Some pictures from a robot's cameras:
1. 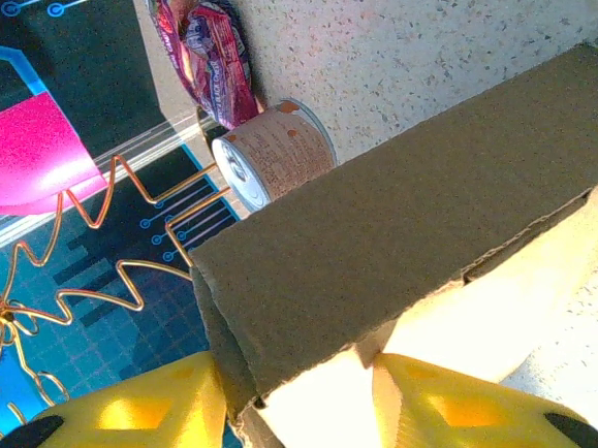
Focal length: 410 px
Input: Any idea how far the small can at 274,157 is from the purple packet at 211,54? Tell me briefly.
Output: The distance is about 9.0 cm.
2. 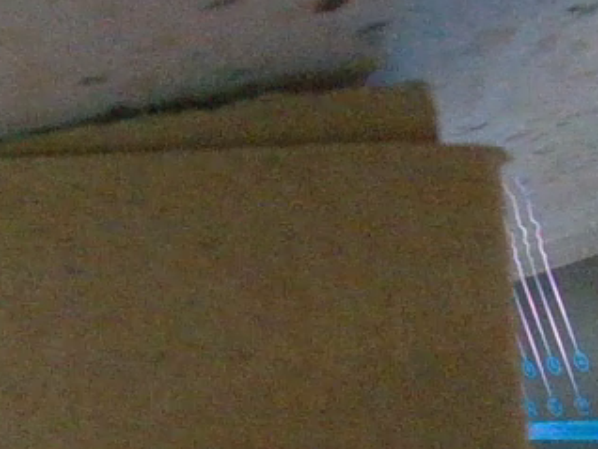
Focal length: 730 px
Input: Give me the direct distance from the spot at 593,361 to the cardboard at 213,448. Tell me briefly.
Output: The distance is about 66.4 cm.
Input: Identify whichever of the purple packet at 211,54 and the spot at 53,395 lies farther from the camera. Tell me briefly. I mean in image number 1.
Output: The spot at 53,395 sits farther back.
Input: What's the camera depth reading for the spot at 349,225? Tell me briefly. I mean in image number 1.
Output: 9.3 cm or so.
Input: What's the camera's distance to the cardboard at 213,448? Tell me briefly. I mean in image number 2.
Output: I'd say 4.9 cm.
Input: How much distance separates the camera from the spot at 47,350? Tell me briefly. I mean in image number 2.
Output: 4.9 cm.
